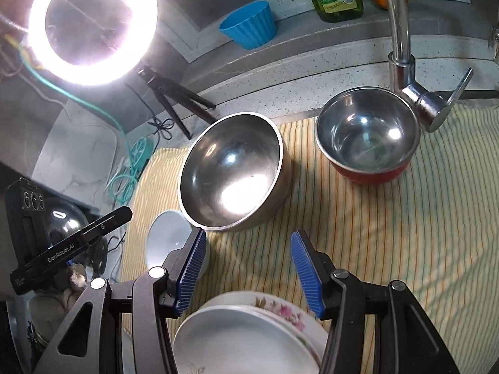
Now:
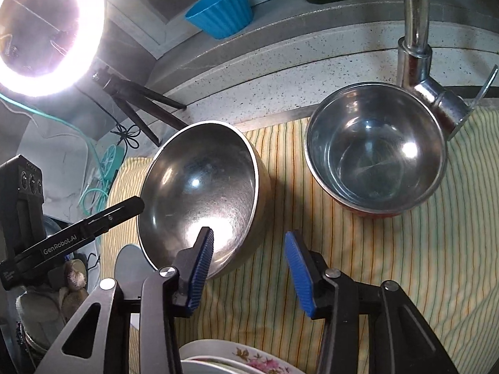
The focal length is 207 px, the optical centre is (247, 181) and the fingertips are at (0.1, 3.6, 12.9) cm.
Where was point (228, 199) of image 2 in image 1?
[254, 174]
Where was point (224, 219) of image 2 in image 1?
[249, 189]
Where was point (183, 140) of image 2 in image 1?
[222, 126]
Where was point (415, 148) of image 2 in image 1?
[399, 135]
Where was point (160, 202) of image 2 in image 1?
[200, 172]
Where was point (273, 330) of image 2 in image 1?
[287, 284]
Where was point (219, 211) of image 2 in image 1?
[246, 183]
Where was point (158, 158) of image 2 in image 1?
[199, 140]
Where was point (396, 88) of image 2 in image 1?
[384, 91]
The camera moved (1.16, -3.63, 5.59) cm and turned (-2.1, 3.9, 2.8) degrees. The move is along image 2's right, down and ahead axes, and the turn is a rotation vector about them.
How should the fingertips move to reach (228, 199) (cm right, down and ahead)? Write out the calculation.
In image 1: (254, 174)
Lens distortion: small
Without the rotation = (254, 174) rotated by (2.1, -3.9, -2.8) degrees = (239, 166)
Shift in y = 166 - 199 = -33 px
Pixels from centre = 166 - 181 = -15 px
Depth = (focal length * move down - pixels from centre * move ahead) / shift = (207 * (-3.63) - (-15) * 5.59) / (-33) = (-751.41 - (-83.85)) / (-33) = -667.56 / (-33) = 20.2 cm
Right of the camera = (x - centre x) * depth / focal length = (228 - 247) * 20.2 / 207 = -1.9 cm
Down from the camera = (y - centre y) * depth / focal length = (199 - 181) * 20.2 / 207 = 1.8 cm
Offset = (right, down, depth) - fingertips = (-1.9, 1.8, 20.2) - (0.1, 3.6, 12.9) = (-2.0, -1.8, 7.3) cm
Would the fingertips close on that exact spot? no
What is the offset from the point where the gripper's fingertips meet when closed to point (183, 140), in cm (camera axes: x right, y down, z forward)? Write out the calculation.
In image 1: (222, 126)
Lens distortion: too large to triangulate
Estimated depth: about 20.1 cm
Right of the camera: about -6.5 cm
Down from the camera: about -4.2 cm
Offset = (right, down, depth) - fingertips = (-6.5, -4.2, 20.1) - (0.1, 3.6, 12.9) = (-6.6, -7.8, 7.2) cm
Would the fingertips close on that exact spot? no
